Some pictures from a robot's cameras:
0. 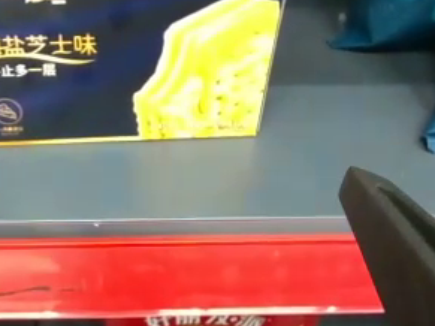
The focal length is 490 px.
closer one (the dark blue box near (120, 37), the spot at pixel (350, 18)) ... dark blue box near (120, 37)
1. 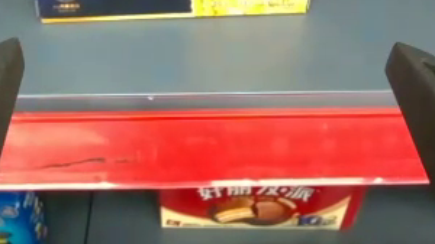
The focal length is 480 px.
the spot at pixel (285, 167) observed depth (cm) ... 24.6
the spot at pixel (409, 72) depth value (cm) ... 11.9
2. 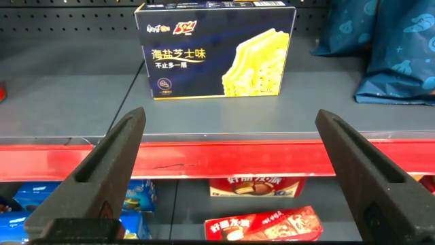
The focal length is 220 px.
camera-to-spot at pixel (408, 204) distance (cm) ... 6.8
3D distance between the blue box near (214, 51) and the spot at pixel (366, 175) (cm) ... 19.4
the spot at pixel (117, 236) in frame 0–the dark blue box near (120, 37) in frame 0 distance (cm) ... 9.7
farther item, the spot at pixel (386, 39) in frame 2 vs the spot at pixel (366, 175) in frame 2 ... spot at pixel (386, 39) in frame 2
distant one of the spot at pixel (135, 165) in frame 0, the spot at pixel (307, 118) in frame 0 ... spot at pixel (307, 118) in frame 0
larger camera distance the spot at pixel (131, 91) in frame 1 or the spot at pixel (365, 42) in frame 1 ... spot at pixel (365, 42) in frame 1
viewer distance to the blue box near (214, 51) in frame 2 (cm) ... 24.0
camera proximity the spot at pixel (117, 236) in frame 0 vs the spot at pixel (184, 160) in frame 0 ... spot at pixel (117, 236) in frame 0
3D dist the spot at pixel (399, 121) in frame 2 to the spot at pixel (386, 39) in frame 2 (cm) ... 10.0
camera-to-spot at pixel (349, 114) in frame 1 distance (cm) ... 23.3
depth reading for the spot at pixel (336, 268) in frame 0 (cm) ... 24.4
